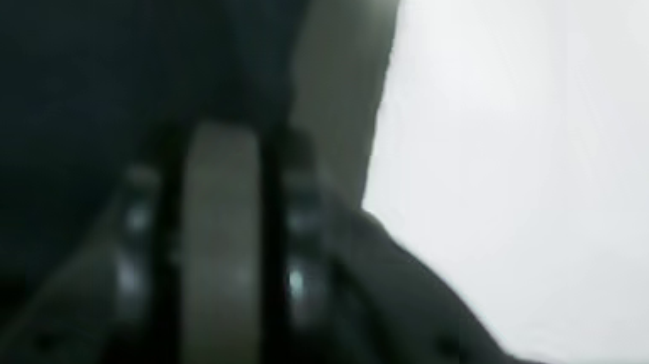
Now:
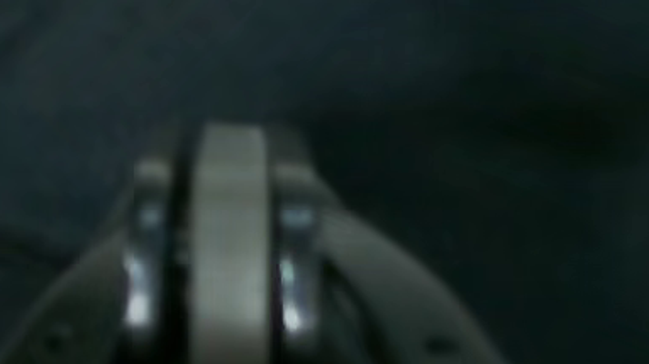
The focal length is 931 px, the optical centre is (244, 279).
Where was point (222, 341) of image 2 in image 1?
moved
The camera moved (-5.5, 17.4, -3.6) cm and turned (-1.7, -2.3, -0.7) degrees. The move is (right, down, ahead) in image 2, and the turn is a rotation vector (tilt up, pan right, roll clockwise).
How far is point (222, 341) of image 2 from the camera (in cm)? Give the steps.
Same point in image 1: it moved, so can't triangulate
Depth ≈ 9.3 cm
